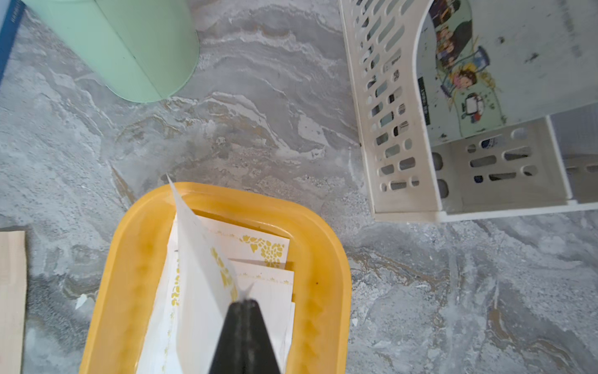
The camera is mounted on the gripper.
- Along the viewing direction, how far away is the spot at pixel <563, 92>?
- 17.2 centimetres
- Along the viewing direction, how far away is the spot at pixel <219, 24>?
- 27.2 centimetres
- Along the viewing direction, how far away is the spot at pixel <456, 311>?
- 28.4 centimetres
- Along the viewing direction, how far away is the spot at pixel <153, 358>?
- 22.0 centimetres
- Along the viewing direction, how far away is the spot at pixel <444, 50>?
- 22.0 centimetres
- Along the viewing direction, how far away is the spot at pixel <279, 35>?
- 28.2 centimetres
